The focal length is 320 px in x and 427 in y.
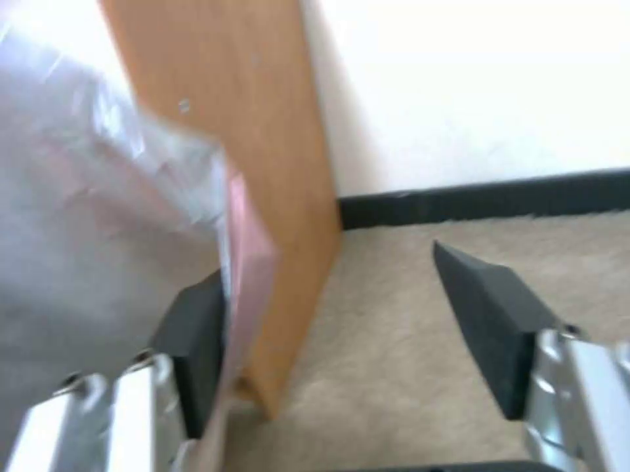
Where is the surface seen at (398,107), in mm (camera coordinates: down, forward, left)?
(-166, 537, -139)

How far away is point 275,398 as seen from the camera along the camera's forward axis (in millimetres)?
400

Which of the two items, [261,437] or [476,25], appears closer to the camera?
[261,437]

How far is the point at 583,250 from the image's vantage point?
0.439 m

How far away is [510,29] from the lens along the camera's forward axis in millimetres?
462

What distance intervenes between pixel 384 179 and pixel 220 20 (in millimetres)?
343

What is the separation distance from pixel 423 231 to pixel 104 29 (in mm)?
484

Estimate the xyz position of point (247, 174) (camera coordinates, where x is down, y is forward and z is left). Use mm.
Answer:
(-56, 375, 80)

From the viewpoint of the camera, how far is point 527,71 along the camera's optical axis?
47.9cm

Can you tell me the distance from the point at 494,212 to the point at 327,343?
12.76 inches

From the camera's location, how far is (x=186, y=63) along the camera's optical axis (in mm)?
303

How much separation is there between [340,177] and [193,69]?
1.108ft

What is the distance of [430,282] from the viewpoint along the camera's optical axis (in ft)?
1.568

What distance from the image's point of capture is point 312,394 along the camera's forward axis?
404 millimetres

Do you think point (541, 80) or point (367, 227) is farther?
point (367, 227)

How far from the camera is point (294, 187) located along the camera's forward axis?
0.467m

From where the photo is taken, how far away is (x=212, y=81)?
33.3cm

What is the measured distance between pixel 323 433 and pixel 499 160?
425 mm

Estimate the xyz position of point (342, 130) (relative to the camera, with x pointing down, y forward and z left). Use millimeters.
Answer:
(-144, 568, -48)

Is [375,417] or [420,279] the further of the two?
[420,279]

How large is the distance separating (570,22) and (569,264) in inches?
9.96
